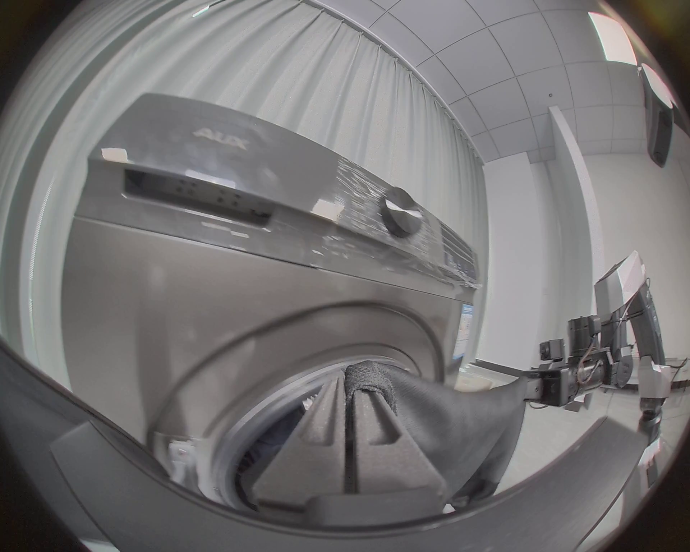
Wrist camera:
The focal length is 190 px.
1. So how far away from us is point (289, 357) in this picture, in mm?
156 mm
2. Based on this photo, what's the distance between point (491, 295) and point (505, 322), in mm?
360 mm
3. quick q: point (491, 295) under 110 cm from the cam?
no
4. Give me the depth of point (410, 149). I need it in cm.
110.9 cm
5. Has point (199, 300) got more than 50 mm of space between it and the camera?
yes
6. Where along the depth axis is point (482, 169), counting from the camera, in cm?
216.7 cm
